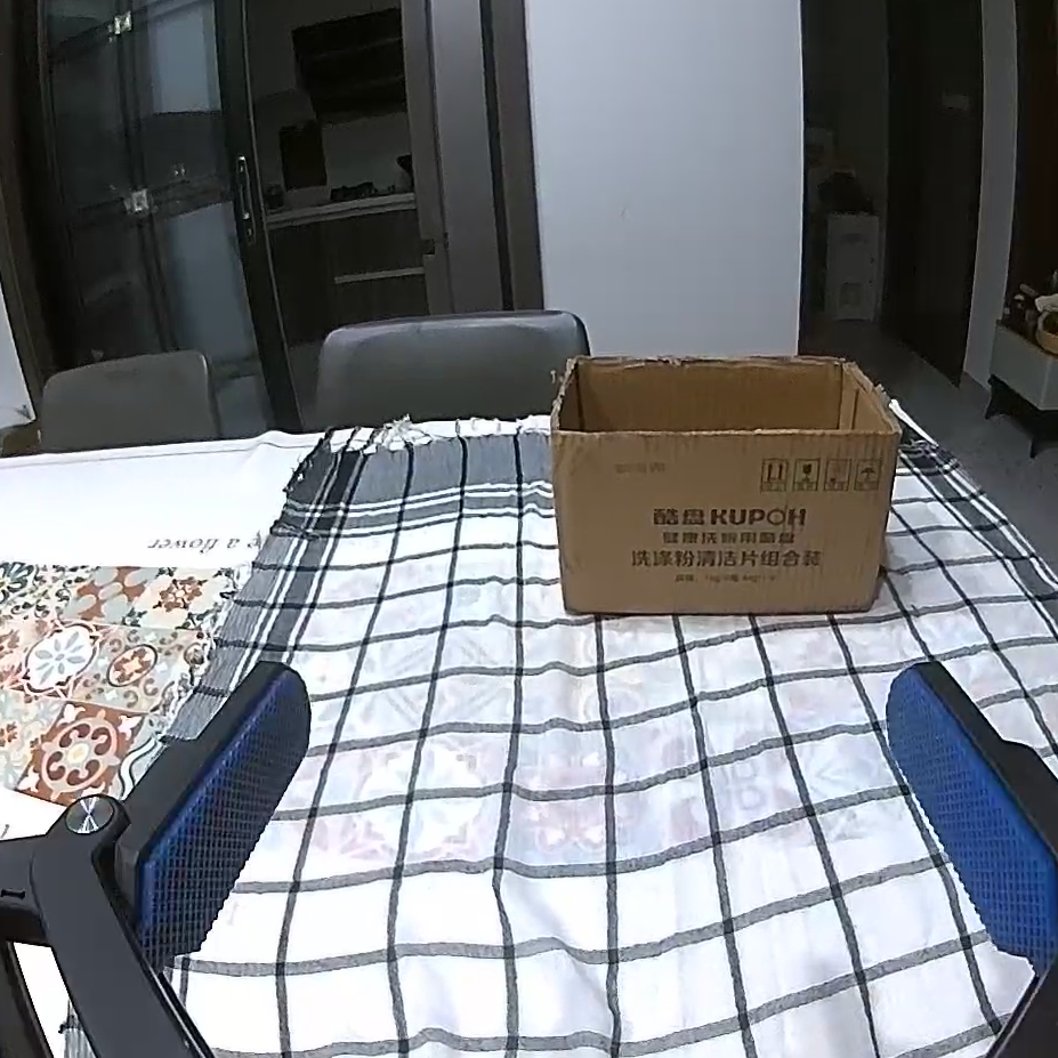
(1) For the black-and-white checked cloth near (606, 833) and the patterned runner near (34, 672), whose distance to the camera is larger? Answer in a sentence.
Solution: Of the black-and-white checked cloth near (606, 833) and the patterned runner near (34, 672), the one farther from the camera is the patterned runner.
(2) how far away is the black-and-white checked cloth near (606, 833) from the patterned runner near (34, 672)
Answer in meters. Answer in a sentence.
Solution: In the real scene, the patterned runner near (34, 672) and the black-and-white checked cloth near (606, 833) are separated by 0.507 meters, point to point.
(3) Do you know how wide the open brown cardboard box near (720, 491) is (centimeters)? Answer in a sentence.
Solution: From the image, the width of the open brown cardboard box near (720, 491) is estimated at 22.9 centimeters.
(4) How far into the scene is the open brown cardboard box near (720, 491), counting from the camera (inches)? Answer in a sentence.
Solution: The estimated depth of the open brown cardboard box near (720, 491) from the camera is 17.9 inches.
